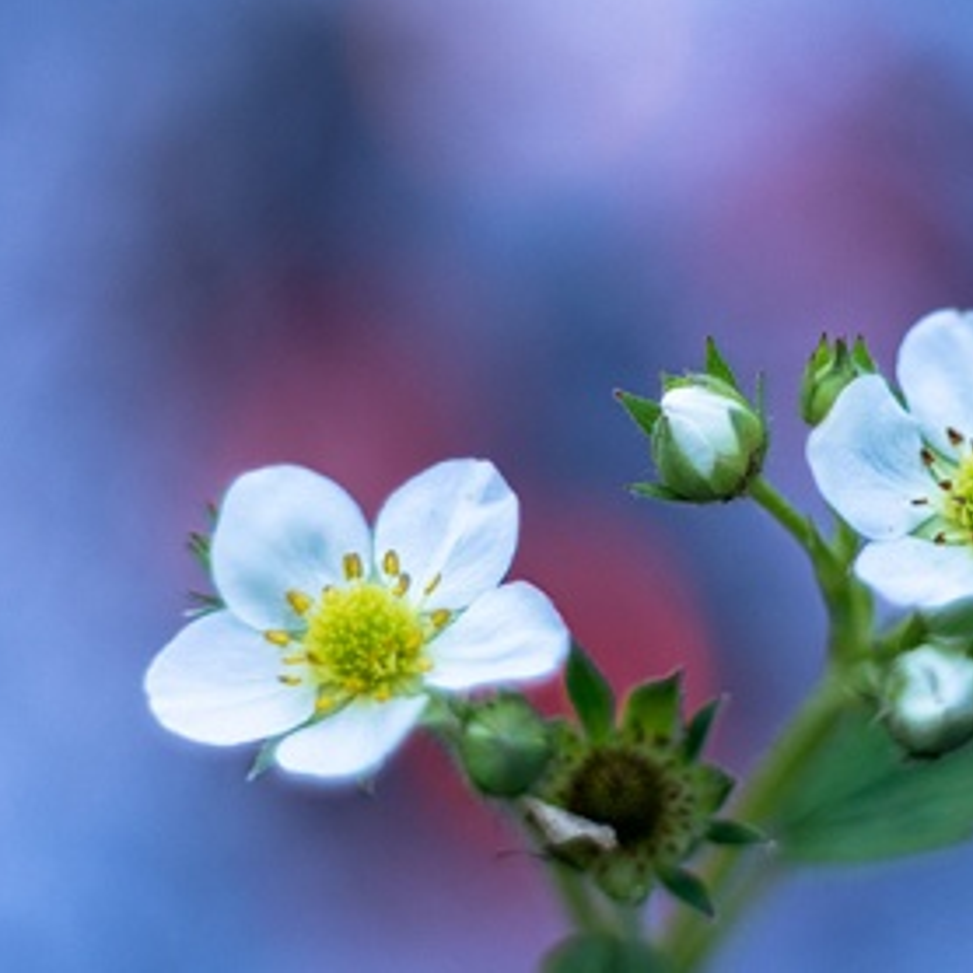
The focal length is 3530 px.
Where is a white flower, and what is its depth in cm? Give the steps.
Location: (351, 617)
Endpoints: (148, 694), (512, 554)
Span in the image = √((512 − 148)² + (694 − 554)²) = 390 px
Actual span ≈ 1.8 cm
Depth = focal length × actual span / span in the image = 3530 × 1.8 / 390 = 16.3 cm
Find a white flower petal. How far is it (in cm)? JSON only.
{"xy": [225, 684], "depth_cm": 16.1}
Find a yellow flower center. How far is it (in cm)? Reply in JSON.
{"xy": [362, 638], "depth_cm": 16.4}
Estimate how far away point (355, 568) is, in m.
0.17
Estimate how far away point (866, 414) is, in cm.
16.2
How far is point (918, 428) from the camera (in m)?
0.17
